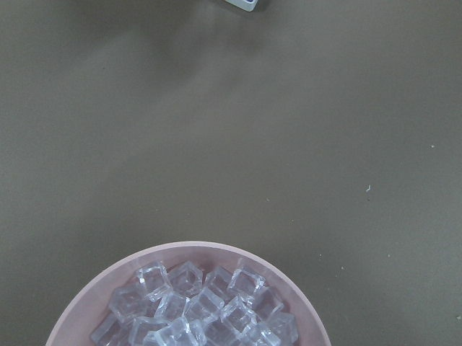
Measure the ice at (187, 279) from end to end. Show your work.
Actual size ≈ 2.8 cm
Endpoints: (173, 288), (202, 271)
Size in pixels = √((202 − 173)² + (288 − 271)²) = 34 px
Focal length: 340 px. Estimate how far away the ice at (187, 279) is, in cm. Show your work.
Distance from the camera = focal length × actual size ÷ size in pixels = 340 × 2.8 ÷ 34 = 28.0 cm
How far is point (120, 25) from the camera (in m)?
0.349
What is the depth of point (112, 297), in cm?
26.9
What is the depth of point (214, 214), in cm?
33.1
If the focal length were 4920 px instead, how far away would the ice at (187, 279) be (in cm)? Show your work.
Distance from the camera = focal length × actual size ÷ size in pixels = 4920 × 2.8 ÷ 34 = 405.2 cm
